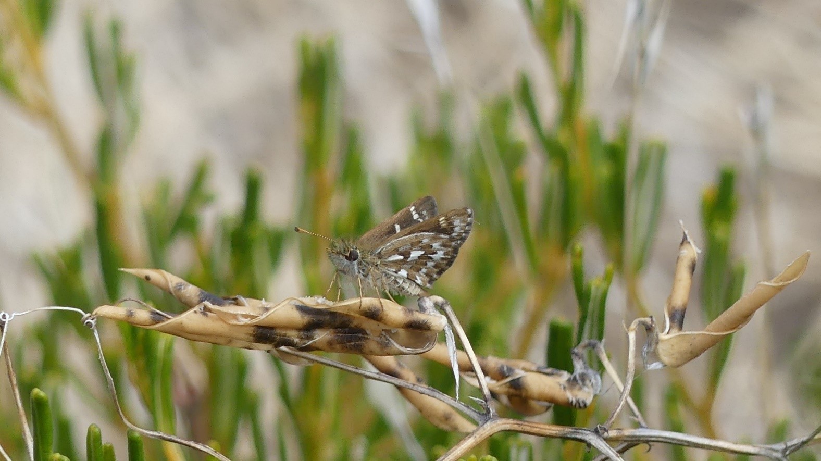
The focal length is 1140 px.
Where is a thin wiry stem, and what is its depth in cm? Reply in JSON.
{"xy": [390, 379], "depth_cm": 11.2}
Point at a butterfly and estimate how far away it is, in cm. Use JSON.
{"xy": [404, 249], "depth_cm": 14.6}
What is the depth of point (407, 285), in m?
0.14
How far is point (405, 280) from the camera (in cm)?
14.4
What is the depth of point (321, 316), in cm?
11.3
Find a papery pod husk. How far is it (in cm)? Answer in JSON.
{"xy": [285, 321], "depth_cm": 11.1}
